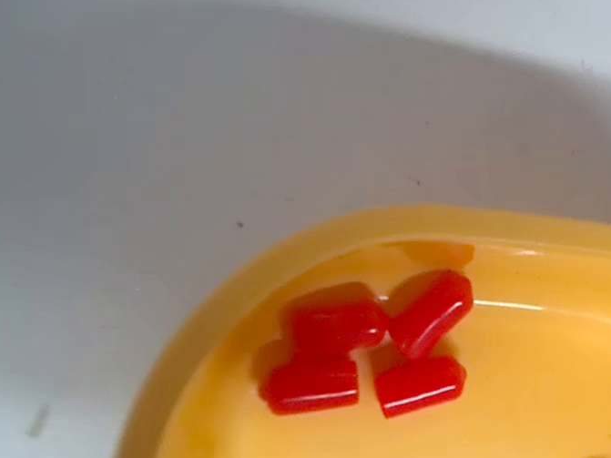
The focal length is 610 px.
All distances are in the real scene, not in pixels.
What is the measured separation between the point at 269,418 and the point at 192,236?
4.6 cm

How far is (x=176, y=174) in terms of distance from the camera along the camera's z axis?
0.163 meters

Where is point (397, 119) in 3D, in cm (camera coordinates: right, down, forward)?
(2.6, -2.7, 16.5)

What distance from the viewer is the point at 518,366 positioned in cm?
16.1

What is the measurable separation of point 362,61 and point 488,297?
0.067 metres

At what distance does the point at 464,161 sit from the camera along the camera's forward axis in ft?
0.542

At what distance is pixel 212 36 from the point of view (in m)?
0.164

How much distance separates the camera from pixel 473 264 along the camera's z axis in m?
0.154

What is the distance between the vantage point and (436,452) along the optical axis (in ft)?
0.523

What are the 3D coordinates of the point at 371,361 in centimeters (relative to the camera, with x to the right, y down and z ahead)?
(1.8, 3.3, 15.9)

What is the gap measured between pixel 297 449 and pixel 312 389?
1.8 cm

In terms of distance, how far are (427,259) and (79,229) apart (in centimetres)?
8.1

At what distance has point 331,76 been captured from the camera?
16.5cm

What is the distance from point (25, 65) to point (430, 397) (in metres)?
0.118

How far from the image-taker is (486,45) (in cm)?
16.7

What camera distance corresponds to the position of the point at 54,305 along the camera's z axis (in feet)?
0.528

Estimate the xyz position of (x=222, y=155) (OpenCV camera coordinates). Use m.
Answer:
(-0.018, -0.016, 0.163)

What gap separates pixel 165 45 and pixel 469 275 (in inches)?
3.54
